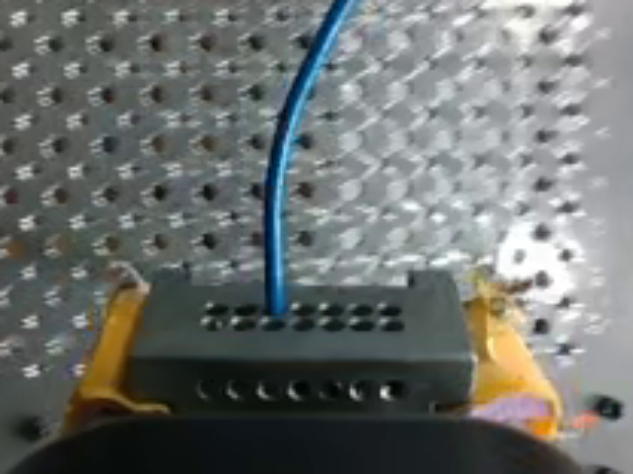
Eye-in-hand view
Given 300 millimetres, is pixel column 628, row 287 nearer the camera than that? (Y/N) N.
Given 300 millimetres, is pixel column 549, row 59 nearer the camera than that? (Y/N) N.
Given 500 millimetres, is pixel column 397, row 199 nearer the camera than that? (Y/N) Y.
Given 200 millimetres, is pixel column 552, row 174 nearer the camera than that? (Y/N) N.
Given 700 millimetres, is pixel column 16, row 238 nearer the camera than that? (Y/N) Y.
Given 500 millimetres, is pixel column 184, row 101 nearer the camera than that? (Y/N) Y.
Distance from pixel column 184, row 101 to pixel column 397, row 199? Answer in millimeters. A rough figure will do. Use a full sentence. The 3D distance between pixel column 397, row 199 and pixel column 184, row 101 comes to 95 millimetres.
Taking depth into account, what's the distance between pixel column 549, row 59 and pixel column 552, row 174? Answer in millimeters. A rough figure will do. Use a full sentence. The segment joining pixel column 549, row 59 and pixel column 552, row 174 has a length of 47 millimetres.
